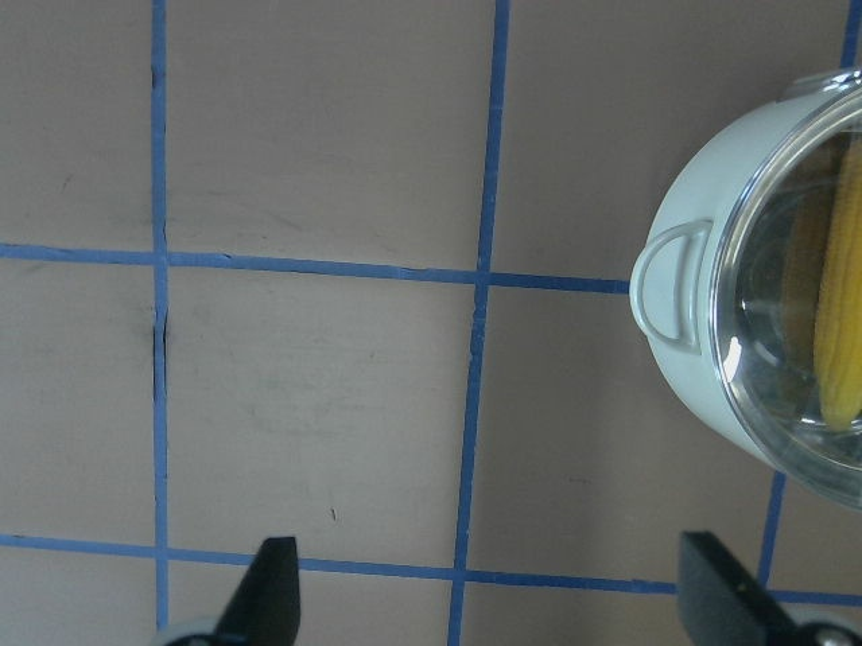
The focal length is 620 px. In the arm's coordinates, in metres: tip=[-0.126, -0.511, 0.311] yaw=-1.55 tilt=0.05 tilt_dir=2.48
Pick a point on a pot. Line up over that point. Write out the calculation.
Pot: pixel (729, 268)
Going straight down, the gripper lands at: (465, 341)
Offset right in the image ~ 0.133 m
Offset up in the image ~ 0.062 m
Image right, in the arm's axes = (cos(yaw), sin(yaw)) = (cos(-1.55), sin(-1.55)) = (0.021, -1.000)
Image up, in the arm's axes = (-sin(yaw), cos(yaw)) = (1.000, 0.021)
Move = offset right * image right + offset up * image up = 0.133 * (0.021, -1.000) + 0.062 * (1.000, 0.021) = (0.065, -0.132) m
New position = tip + move = (-0.126, -0.511) + (0.065, -0.132) = (-0.061, -0.643) m
Length of the move = sqrt(0.065**2 + (-0.132)**2) = 0.147 m
Lined up before moving (within 0.02 m)? 0.147 >= 0.02, so no
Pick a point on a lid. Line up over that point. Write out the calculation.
Lid: pixel (773, 295)
Going straight down, the gripper lands at: (465, 341)
Offset right in the image ~ 0.210 m
Offset up in the image ~ 0.038 m
Image right, in the arm's axes = (cos(yaw), sin(yaw)) = (cos(-1.55), sin(-1.55)) = (0.021, -1.000)
Image up, in the arm's axes = (-sin(yaw), cos(yaw)) = (1.000, 0.021)
Move = offset right * image right + offset up * image up = 0.210 * (0.021, -1.000) + 0.038 * (1.000, 0.021) = (0.042, -0.209) m
New position = tip + move = (-0.126, -0.511) + (0.042, -0.209) = (-0.084, -0.720) m
Length of the move = sqrt(0.042**2 + (-0.209)**2) = 0.213 m
Lined up before moving (within 0.02 m)? 0.213 >= 0.02, so no
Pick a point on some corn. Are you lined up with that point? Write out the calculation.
Corn: pixel (839, 306)
Going straight down, the gripper lands at: (465, 341)
Offset right in the image ~ 0.227 m
Offset up in the image ~ 0.035 m
Image right, in the arm's axes = (cos(yaw), sin(yaw)) = (cos(-1.55), sin(-1.55)) = (0.021, -1.000)
Image up, in the arm's axes = (-sin(yaw), cos(yaw)) = (1.000, 0.021)
Move = offset right * image right + offset up * image up = 0.227 * (0.021, -1.000) + 0.035 * (1.000, 0.021) = (0.040, -0.226) m
New position = tip + move = (-0.126, -0.511) + (0.040, -0.226) = (-0.086, -0.737) m
Length of the move = sqrt(0.040**2 + (-0.226)**2) = 0.230 m
Lined up (within 0.02 m)? 0.230 >= 0.02, so no
